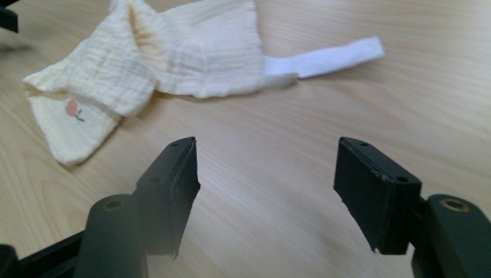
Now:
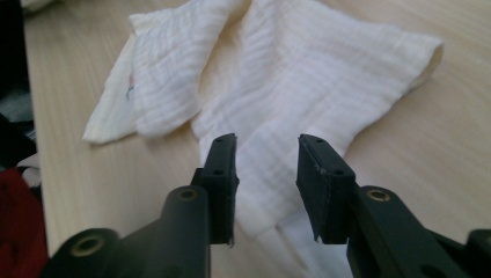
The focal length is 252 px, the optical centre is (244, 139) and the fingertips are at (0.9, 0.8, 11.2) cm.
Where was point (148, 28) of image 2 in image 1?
[52, 79]
